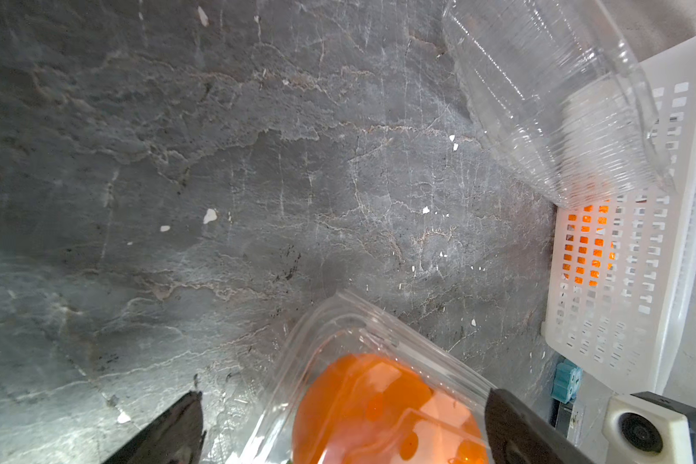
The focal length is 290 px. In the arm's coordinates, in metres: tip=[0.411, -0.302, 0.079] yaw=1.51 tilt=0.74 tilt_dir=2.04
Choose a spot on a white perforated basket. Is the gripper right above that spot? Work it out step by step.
White perforated basket: pixel (626, 247)
Spot straight below the gripper: (270, 346)
Offset right in the image: about 0.319 m
Offset up in the image: about 0.027 m
Image right, in the arm's axes = (cos(yaw), sin(yaw)) = (cos(1.51), sin(1.51)) = (0.061, 0.998)
Image up, in the arm's axes = (-sin(yaw), cos(yaw)) = (-0.998, 0.061)
Move = offset right * image right + offset up * image up = 0.319 * (0.061, 0.998) + 0.027 * (-0.998, 0.061) = (-0.007, 0.320) m
New position = tip + move = (0.411, -0.302) + (-0.007, 0.320) = (0.404, 0.018) m
Length of the move = sqrt((-0.007)^2 + 0.320^2) = 0.320 m
Lined up (within 0.02 m)? 0.320 >= 0.02, so no
